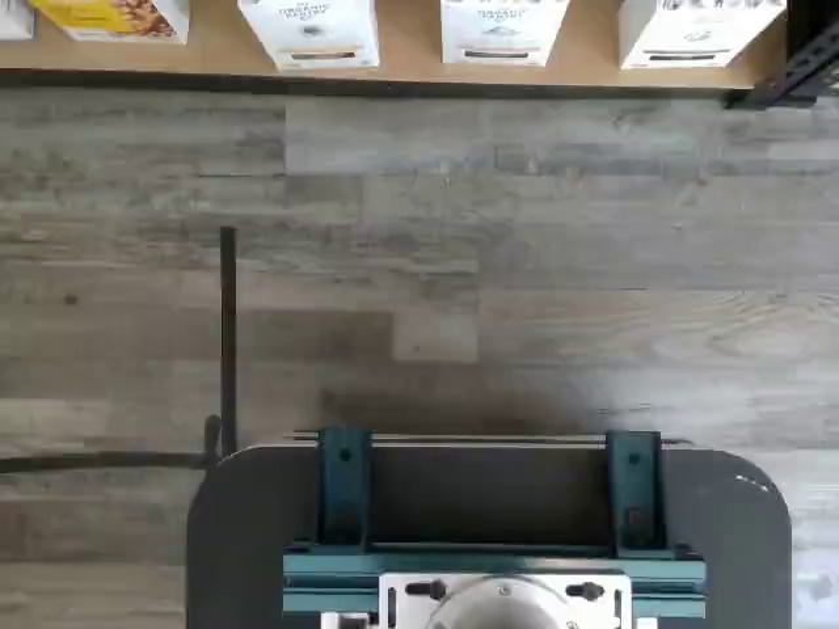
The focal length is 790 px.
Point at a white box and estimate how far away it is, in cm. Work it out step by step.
Pixel: (665, 33)
Opposite edges: (619, 34), (757, 34)
Size in pixels = 757 - 619 = 138 px
True size: about 14.8 cm
Distance = focal length * true size / size in pixels = 790 * 14.8 / 138 = 84.7 cm
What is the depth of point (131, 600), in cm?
100.1
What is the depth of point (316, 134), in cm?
100.1
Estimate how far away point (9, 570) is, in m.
1.01
